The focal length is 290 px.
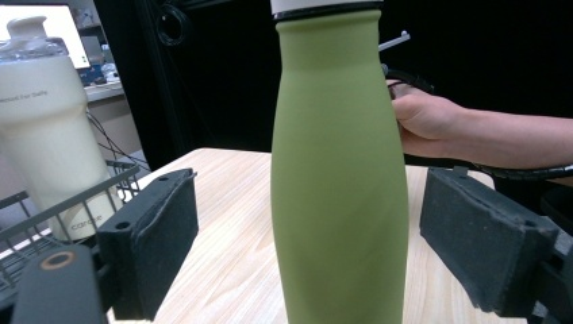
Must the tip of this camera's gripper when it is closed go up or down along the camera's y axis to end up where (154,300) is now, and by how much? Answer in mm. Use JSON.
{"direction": "down", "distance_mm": 27}

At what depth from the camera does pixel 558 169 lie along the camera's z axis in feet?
0.944

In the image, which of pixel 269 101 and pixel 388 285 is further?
pixel 269 101

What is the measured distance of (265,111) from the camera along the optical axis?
1407mm

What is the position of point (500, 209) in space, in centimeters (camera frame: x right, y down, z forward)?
(5.1, 1.1, 7.0)

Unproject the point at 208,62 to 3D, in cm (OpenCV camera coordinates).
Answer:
(-38.2, -49.0, 143.8)

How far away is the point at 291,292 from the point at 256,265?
0.186 m

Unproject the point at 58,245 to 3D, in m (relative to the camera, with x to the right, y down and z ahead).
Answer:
(-0.258, 0.094, 0.329)

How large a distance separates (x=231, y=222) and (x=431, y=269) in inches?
10.01

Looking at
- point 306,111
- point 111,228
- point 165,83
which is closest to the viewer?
point 111,228

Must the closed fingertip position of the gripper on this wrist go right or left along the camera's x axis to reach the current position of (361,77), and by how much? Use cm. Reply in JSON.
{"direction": "right", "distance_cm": 1.8}

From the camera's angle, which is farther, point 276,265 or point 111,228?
point 276,265

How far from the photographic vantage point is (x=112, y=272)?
0.064 m

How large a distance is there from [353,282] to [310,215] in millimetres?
39

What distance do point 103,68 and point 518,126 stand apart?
215.8 cm

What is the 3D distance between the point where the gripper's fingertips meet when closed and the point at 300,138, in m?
0.017

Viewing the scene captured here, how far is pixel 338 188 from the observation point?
114 millimetres

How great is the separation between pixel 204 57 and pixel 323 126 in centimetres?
147.7

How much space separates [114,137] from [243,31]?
0.958m

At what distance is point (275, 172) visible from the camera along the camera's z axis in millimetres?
132

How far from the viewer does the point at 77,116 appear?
30.7 centimetres

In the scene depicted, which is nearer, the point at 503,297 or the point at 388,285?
the point at 503,297

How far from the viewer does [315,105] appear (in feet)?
0.359

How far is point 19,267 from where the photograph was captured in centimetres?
31.2

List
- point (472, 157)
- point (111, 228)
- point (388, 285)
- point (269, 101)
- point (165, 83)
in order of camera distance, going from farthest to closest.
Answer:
point (165, 83) > point (269, 101) > point (472, 157) > point (388, 285) > point (111, 228)

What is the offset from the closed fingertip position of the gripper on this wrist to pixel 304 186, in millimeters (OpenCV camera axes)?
(-2, 3, 6)

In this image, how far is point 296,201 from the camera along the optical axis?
124 millimetres
